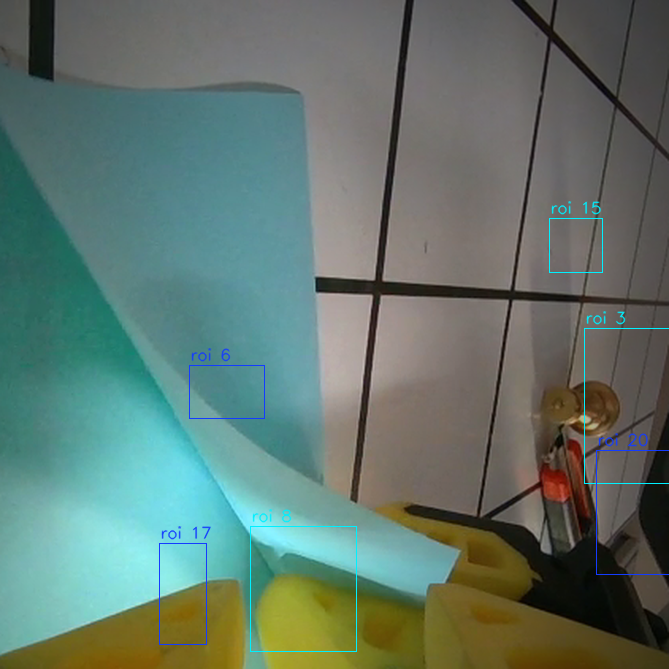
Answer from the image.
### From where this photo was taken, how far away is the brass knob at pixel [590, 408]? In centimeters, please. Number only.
32.2

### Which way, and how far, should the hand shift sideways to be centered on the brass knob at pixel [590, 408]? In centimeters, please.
right 13.5

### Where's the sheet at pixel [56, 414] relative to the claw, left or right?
left

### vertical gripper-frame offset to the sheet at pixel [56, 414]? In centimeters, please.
up 1.9

